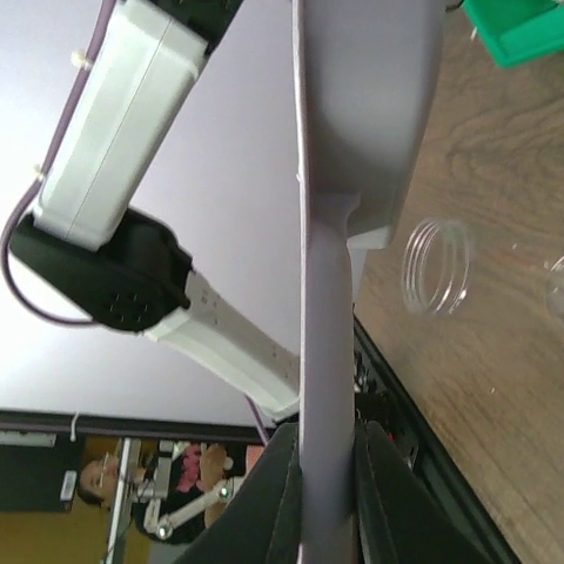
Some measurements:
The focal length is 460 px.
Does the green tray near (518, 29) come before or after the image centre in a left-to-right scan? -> After.
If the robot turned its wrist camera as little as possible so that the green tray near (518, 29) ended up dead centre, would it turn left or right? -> Right.
